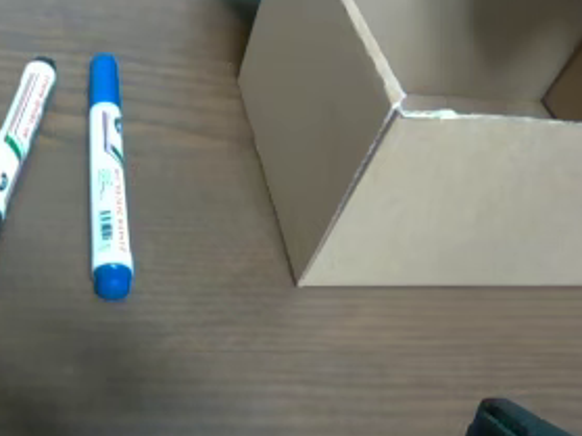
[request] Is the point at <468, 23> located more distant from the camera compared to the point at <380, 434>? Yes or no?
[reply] Yes.
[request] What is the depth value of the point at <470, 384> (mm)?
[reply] 285 mm.
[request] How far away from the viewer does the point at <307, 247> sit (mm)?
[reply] 279 mm.
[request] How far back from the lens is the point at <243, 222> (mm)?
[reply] 304 mm.
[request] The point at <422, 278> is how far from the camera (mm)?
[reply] 300 mm.
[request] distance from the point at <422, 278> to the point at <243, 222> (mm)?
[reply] 78 mm.
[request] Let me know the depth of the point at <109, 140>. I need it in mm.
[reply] 289 mm.
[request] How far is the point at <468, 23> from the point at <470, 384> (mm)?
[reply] 193 mm.
